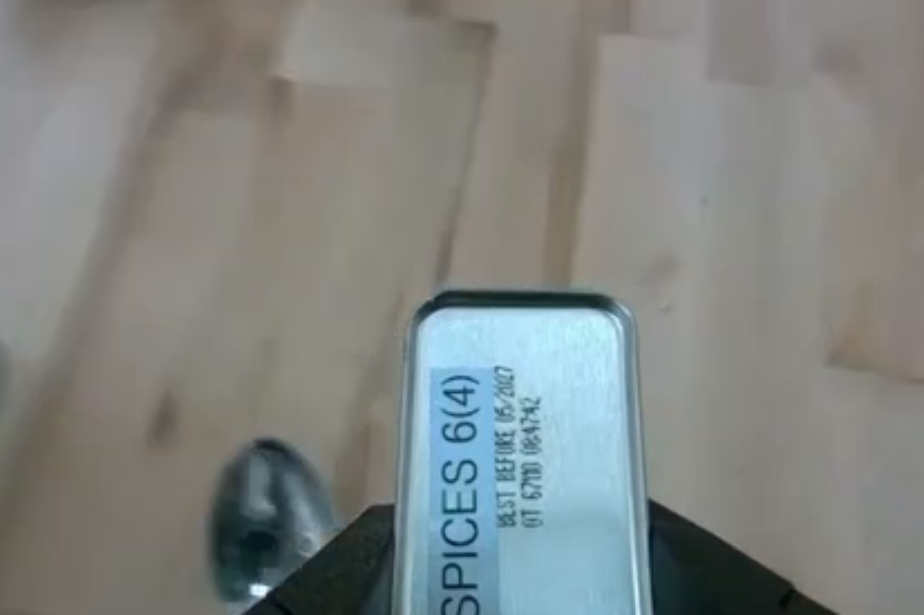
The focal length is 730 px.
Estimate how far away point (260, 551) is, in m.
0.20
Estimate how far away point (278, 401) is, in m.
0.24
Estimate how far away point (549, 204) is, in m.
0.27
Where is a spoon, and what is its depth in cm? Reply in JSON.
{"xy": [262, 511], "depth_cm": 20.5}
